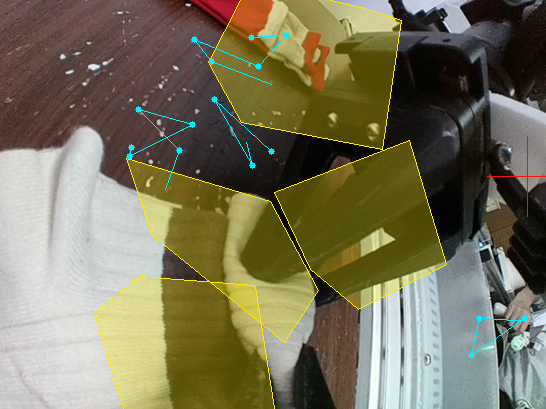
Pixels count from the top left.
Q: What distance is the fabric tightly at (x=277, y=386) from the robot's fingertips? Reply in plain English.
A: Right now, the fabric tightly at (x=277, y=386) is 0.02 metres from the gripper tips.
